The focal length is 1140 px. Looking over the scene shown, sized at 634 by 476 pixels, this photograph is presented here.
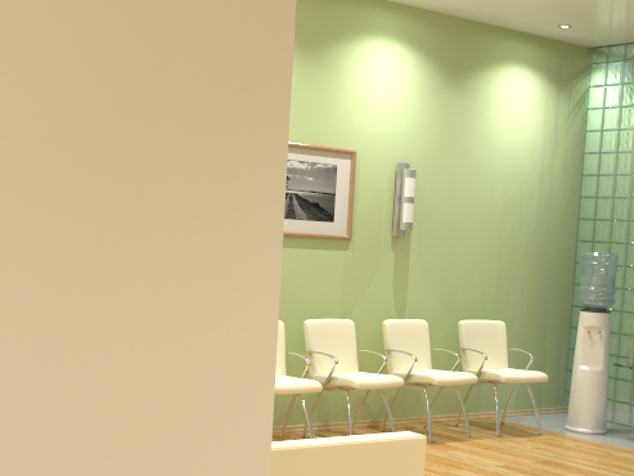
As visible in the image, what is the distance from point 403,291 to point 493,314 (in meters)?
1.08

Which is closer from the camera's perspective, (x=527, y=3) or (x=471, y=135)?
(x=527, y=3)

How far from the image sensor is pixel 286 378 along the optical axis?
7959 mm

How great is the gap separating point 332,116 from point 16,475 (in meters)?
6.00

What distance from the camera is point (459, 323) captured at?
939cm

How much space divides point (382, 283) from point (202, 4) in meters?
5.94

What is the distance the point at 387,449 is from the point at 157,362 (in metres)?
1.39

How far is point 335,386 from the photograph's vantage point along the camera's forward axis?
8.85 meters

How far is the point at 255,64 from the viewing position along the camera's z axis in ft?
11.2

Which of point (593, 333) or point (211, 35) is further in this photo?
point (593, 333)

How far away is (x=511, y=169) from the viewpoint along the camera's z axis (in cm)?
993

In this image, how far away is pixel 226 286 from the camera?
3.39 metres

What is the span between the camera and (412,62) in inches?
362

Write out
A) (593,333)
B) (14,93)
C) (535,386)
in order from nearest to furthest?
(14,93) < (593,333) < (535,386)

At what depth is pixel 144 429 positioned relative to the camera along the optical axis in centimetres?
324

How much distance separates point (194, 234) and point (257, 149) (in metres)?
0.33

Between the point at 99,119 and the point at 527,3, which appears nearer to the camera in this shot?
the point at 99,119

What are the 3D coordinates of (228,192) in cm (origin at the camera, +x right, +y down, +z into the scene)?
(-26, -13, 338)

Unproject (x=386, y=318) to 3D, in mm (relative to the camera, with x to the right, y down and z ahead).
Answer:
(560, 647, 9148)

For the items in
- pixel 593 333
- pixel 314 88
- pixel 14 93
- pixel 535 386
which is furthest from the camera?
pixel 535 386

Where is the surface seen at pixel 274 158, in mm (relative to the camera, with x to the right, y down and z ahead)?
(-127, -236, 3476)

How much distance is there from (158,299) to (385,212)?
5.93 m

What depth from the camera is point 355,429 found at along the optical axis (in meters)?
8.92
